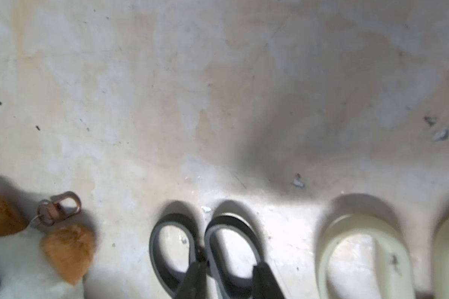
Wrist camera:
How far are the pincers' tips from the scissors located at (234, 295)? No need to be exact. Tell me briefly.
That's about 2 inches.
